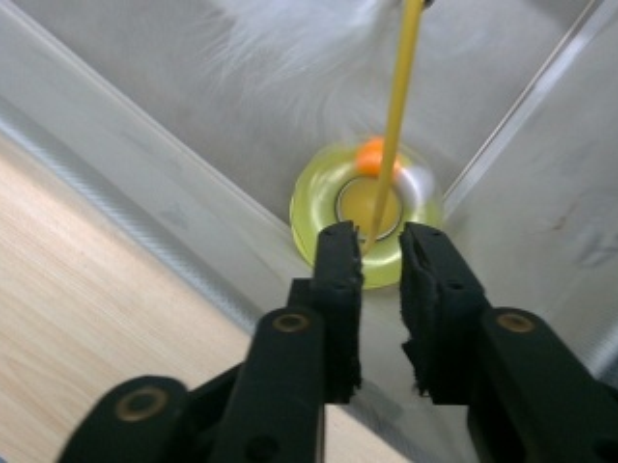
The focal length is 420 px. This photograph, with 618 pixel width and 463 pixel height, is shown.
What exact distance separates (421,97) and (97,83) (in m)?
0.220

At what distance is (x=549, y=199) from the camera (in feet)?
0.534

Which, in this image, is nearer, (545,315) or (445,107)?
(545,315)

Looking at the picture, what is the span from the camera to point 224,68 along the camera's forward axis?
286 mm

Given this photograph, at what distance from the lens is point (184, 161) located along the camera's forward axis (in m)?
0.292

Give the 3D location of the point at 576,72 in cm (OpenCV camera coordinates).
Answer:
(16.0, -9.6, 23.8)

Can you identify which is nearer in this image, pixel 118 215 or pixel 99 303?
pixel 118 215

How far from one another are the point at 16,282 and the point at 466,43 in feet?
1.164

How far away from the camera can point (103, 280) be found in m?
0.309

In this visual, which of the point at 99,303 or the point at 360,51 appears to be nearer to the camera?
the point at 360,51

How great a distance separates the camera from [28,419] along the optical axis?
1.057 feet

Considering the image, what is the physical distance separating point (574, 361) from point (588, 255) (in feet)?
0.249

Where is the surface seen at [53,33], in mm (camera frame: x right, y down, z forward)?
(-173, -134, 297)

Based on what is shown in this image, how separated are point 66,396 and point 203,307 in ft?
0.401

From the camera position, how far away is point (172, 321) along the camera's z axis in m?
0.306

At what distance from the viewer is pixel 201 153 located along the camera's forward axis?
0.292 meters

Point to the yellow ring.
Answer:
(365, 218)

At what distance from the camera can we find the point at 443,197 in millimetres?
276
